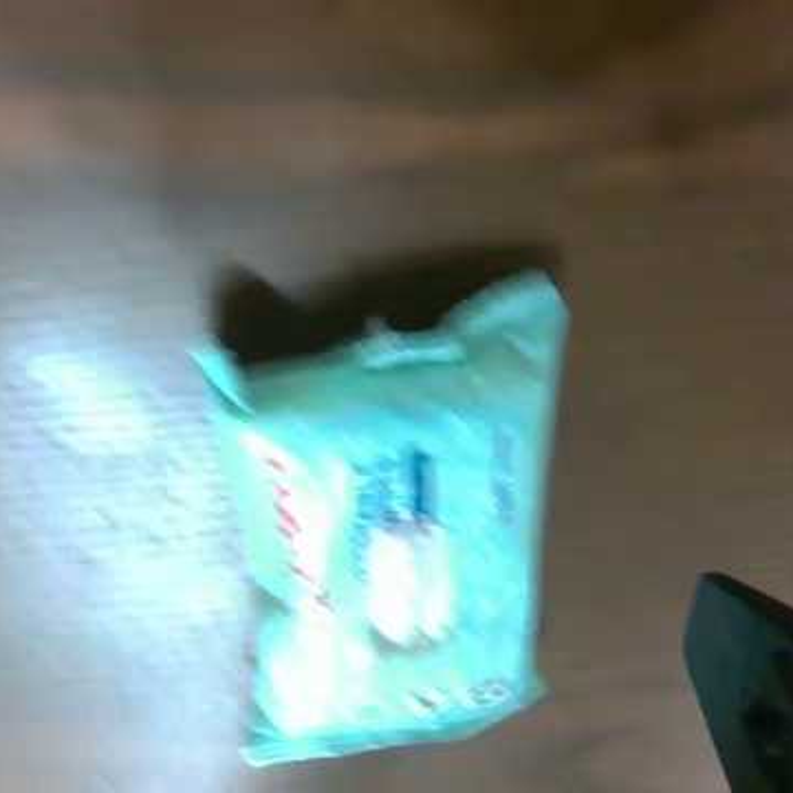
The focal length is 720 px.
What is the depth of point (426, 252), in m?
0.158
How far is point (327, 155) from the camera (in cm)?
14.6
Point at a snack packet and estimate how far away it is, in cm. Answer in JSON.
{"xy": [384, 437], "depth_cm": 14.6}
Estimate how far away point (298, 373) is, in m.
0.147
